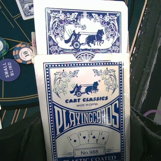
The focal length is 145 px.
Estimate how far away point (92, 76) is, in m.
0.098
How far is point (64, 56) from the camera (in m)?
0.093
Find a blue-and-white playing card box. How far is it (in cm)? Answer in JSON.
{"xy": [84, 111], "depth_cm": 9.9}
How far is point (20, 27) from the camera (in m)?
0.305
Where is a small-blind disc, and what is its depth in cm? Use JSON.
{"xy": [7, 70], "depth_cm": 29.8}
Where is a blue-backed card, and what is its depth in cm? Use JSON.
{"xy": [82, 30], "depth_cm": 9.6}
